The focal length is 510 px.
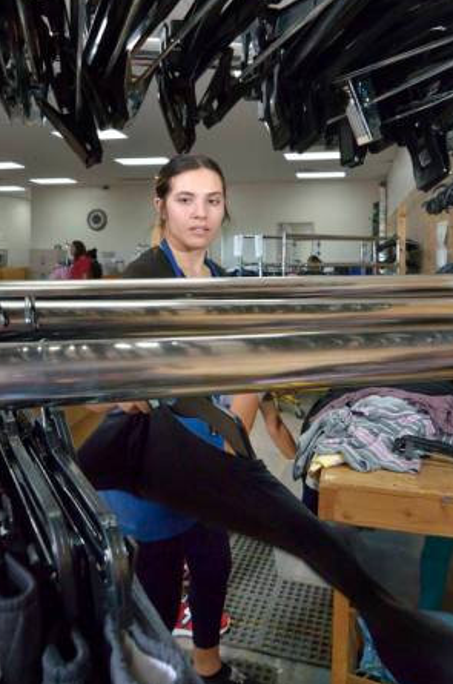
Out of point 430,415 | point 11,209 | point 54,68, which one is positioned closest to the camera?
point 54,68

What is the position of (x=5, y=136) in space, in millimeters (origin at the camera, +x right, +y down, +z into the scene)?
(-2686, -2504, 6012)

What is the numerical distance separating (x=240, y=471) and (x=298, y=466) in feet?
3.16

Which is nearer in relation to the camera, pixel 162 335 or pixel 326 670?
pixel 162 335

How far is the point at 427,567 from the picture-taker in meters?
1.72

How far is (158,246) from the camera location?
1399 mm

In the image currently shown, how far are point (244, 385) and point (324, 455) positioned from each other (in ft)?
3.72

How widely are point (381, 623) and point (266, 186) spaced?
10337 millimetres

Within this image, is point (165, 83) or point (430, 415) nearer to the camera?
point (165, 83)

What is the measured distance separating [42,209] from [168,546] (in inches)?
444

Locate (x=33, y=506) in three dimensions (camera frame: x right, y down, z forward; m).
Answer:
(-0.22, 0.18, 0.60)

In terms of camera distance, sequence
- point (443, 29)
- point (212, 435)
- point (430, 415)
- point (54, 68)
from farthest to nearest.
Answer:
point (430, 415) > point (212, 435) > point (54, 68) > point (443, 29)

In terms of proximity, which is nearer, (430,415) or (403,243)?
(430,415)

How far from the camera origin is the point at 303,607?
7.18ft

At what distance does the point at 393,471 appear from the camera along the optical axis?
136 centimetres

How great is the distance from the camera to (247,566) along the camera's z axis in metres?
2.47

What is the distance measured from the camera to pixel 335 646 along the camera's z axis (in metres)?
1.30

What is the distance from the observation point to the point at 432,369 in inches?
15.4

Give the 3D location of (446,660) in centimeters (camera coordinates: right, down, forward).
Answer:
(23, 33, 58)

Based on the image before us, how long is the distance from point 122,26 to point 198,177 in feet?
3.01

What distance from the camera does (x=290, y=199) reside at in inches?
404

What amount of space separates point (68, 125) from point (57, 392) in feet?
1.52

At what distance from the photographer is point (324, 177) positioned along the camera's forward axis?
959 cm
